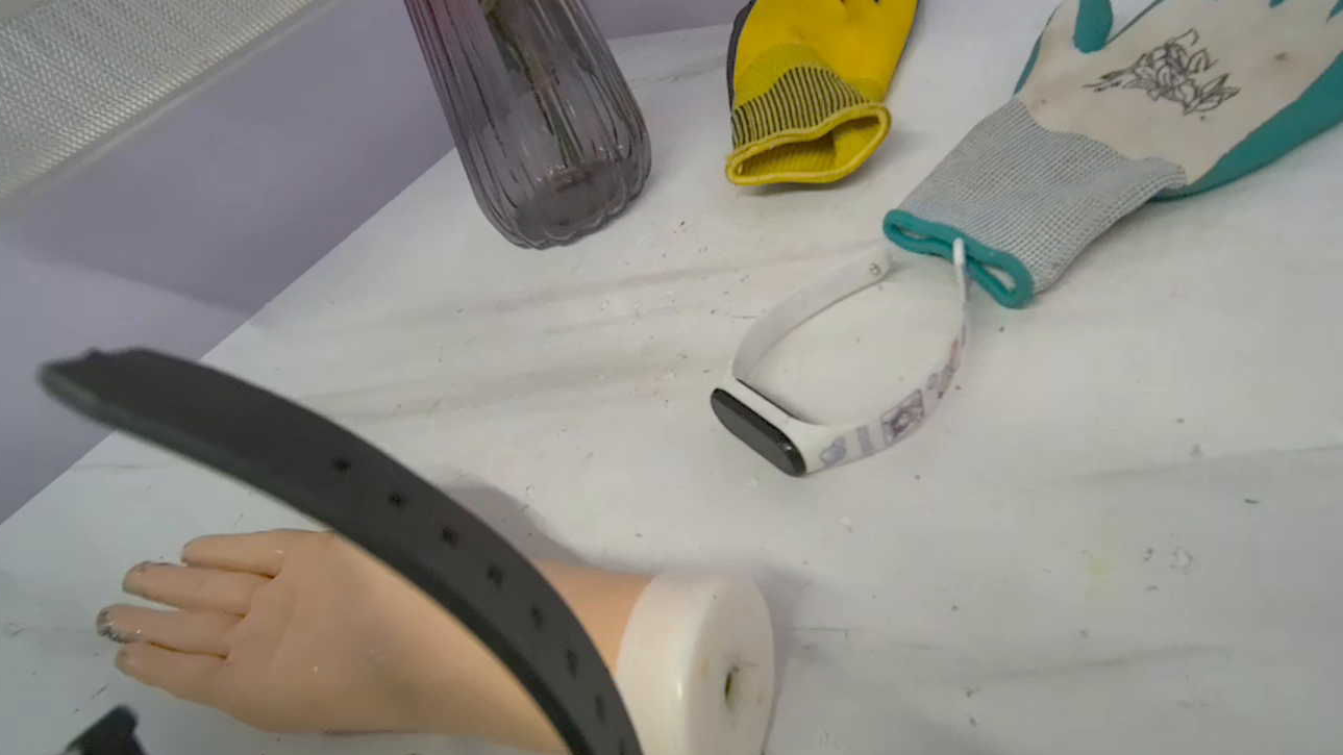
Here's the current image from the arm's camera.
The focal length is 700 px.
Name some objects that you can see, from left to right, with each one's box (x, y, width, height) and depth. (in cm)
1. mannequin hand: [98, 530, 330, 202]; 22.9 cm
2. white fitness band: [711, 238, 256, 238]; 21.5 cm

